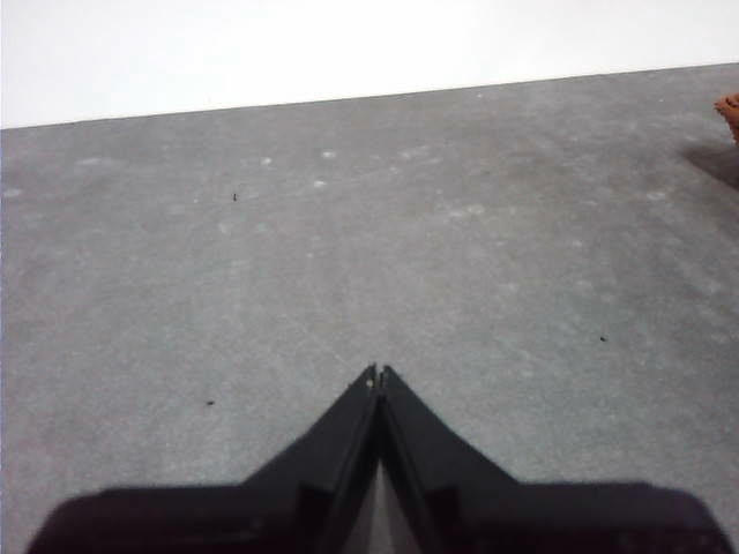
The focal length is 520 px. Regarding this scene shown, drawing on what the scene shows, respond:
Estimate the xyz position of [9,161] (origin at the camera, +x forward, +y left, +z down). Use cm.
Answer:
(55.3, 38.7, -12.3)

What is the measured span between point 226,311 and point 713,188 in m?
0.408

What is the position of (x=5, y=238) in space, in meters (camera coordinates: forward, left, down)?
(0.419, 0.297, -0.031)

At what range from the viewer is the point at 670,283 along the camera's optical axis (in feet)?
1.107

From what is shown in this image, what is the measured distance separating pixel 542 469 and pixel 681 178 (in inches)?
13.80

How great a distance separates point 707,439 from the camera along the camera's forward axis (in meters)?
0.240

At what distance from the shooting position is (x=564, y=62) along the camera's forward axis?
2.430ft

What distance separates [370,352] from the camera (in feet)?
0.966

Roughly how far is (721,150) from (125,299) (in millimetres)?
546

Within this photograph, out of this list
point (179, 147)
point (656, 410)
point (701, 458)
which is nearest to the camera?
point (701, 458)

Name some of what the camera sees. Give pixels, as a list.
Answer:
- basket [730, 113]

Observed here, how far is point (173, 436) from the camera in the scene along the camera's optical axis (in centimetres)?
25.1

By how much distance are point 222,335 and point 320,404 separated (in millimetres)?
84

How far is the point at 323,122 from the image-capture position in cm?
62.5

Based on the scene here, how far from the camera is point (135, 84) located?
65.6cm

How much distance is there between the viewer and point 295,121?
0.632 m

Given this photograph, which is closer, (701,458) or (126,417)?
(701,458)

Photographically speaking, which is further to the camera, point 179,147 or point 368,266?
point 179,147
